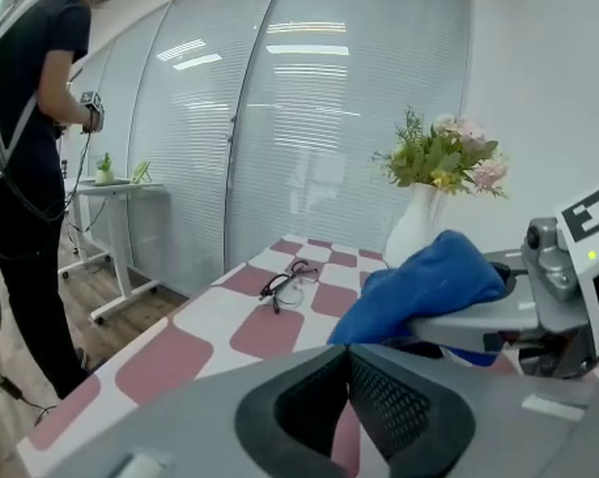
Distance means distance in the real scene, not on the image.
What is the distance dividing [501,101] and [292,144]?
1018 mm

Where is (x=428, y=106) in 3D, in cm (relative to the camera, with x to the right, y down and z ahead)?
(53.5, -61.1, 66.7)

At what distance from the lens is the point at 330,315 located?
23.7cm

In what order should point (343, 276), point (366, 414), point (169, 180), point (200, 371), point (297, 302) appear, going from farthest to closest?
point (169, 180) → point (343, 276) → point (297, 302) → point (200, 371) → point (366, 414)

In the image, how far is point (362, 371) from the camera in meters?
0.079

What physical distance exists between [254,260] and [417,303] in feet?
1.016

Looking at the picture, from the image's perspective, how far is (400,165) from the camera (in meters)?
0.354

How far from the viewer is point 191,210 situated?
1.209m

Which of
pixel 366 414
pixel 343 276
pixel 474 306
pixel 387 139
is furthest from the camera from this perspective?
pixel 387 139

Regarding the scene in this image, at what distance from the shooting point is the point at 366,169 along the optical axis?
0.831 metres

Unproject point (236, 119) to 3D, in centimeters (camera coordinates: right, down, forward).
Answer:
(-35.7, -63.1, 98.6)

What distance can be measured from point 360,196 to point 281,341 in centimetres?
79.9

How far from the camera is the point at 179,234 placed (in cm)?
129.0

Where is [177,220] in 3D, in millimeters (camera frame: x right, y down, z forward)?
(-817, -130, 1273)

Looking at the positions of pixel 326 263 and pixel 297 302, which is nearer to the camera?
pixel 297 302

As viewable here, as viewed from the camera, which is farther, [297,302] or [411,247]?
[411,247]

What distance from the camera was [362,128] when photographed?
79.6 centimetres

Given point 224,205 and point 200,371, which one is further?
point 224,205

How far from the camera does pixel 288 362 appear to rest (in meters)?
0.083

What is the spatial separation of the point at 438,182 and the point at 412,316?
1.006 feet

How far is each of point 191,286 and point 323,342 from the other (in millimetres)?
1436

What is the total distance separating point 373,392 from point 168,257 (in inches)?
65.27

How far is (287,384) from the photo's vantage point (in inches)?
2.55
